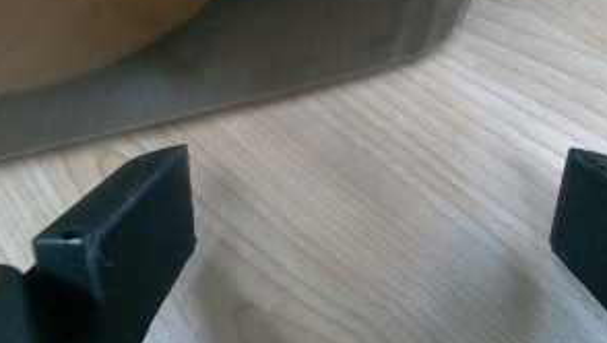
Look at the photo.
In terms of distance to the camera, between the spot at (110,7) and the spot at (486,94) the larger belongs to the spot at (486,94).
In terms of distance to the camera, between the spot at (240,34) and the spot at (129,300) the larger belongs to the spot at (240,34).
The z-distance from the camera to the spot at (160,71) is 4.3 in.
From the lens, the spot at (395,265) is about 4.2 in away.
